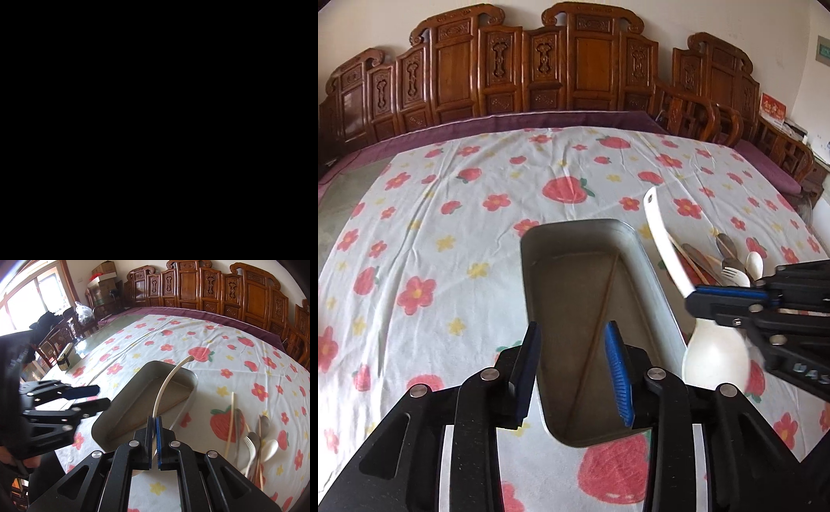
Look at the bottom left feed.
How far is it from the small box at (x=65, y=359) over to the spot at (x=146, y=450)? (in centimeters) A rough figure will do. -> 58 centimeters
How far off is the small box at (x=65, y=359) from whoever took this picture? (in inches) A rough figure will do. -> 17 inches
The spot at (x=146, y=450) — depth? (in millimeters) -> 77 millimeters
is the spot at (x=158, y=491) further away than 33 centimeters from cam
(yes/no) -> No
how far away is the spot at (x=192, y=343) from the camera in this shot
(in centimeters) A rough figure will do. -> 38 centimeters
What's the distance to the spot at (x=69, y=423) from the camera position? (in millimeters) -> 89 millimeters
